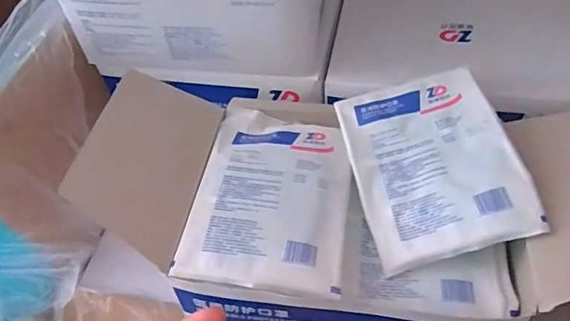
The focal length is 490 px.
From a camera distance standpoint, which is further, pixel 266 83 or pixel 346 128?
pixel 266 83

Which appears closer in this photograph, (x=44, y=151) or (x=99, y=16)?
(x=99, y=16)

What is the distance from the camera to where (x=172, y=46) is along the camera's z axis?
51.8cm

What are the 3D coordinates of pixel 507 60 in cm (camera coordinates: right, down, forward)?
(22.6, -10.2, 51.0)

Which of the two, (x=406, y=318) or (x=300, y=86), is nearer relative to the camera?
(x=406, y=318)

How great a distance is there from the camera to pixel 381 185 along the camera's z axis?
42.5 cm

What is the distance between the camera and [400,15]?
0.591 meters

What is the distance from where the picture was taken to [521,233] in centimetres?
36.2

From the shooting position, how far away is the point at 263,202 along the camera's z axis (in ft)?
1.332

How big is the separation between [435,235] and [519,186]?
7.2cm

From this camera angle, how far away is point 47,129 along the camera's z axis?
1.817 ft

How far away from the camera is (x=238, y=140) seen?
0.469 meters

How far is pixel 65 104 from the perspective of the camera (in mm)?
562

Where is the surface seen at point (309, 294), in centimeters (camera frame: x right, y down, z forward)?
(1.8, 9.8, 36.0)

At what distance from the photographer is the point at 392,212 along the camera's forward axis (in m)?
0.410

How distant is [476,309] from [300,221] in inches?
5.66

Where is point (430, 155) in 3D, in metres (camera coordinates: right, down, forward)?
(0.124, -0.004, 0.425)

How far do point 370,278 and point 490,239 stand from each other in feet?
0.311

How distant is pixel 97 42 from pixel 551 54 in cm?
47.0

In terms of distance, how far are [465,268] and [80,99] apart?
1.484ft

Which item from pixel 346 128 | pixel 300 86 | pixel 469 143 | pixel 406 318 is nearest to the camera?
pixel 406 318

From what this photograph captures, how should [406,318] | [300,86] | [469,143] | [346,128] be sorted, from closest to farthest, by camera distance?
[406,318], [469,143], [346,128], [300,86]

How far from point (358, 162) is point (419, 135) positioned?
59 millimetres
